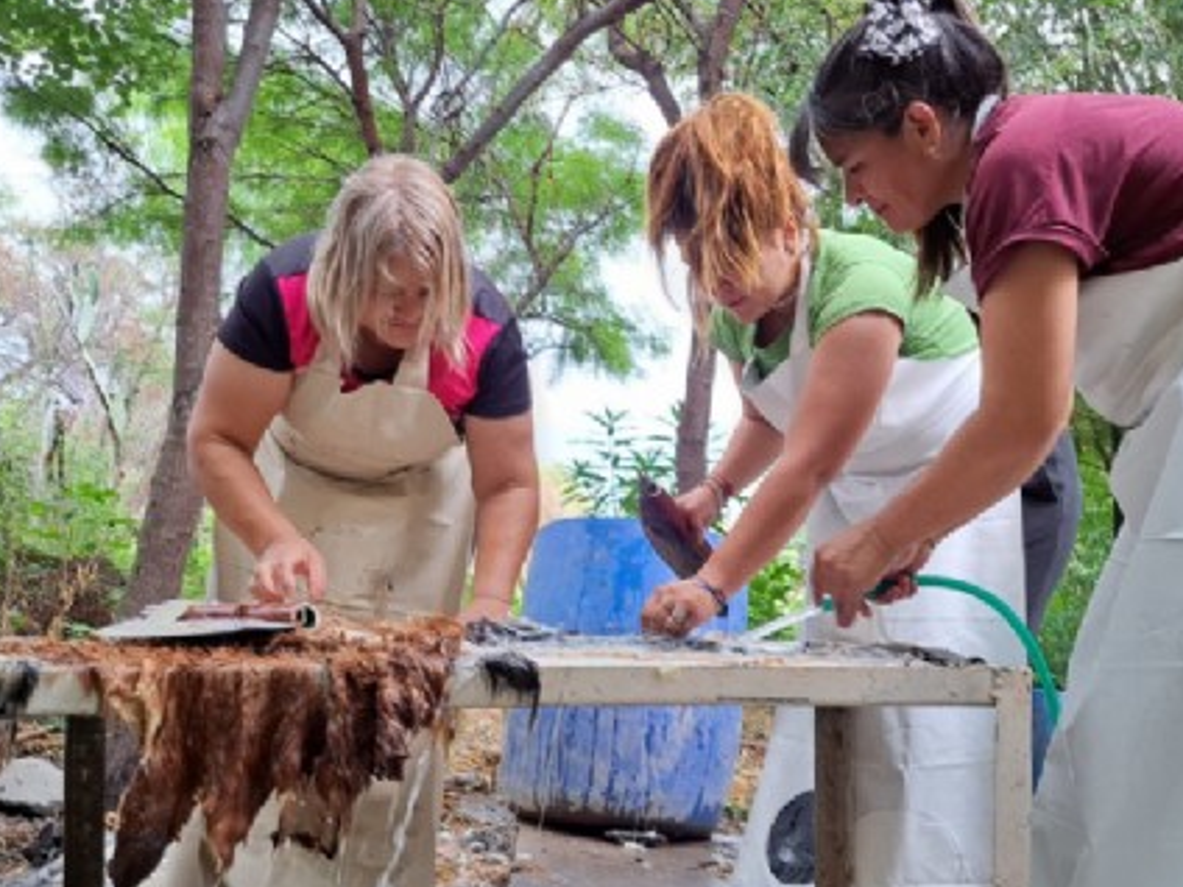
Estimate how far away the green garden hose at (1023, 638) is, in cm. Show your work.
Edges: (919, 574), (1057, 722)
Actual size: about 31.2 cm
Apparent size = sqrt((1057 - 919)^2 + (722 - 574)^2) = 202 px
Focal length: about 1450 px
Depth = focal length * actual size / apparent size = 1450 * 31.2 / 202 = 224.0 cm
